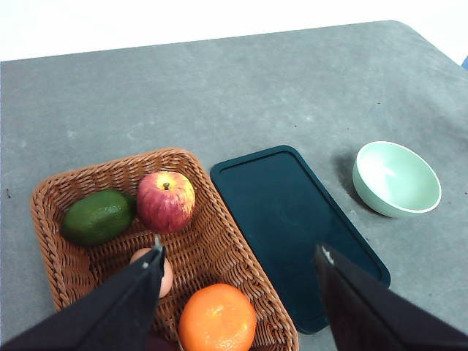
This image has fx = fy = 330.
To keep a napkin apart from the bowl near (393, 180), which side of the photo, right or left, should it be placed on?
=> Left.
If a robot planned a grasp for the bowl near (393, 180) assuming it was the size of the red-yellow apple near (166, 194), would it overestimate or underestimate the object's width?
=> Underestimate.
Which of the red-yellow apple or the bowl near (393, 180) would need the larger backdrop to be photographed in full?
=> The bowl.
If the goal is to get the bowl near (393, 180) nearer the photo's vertical midline, should I tap its right or left side?
=> Right.
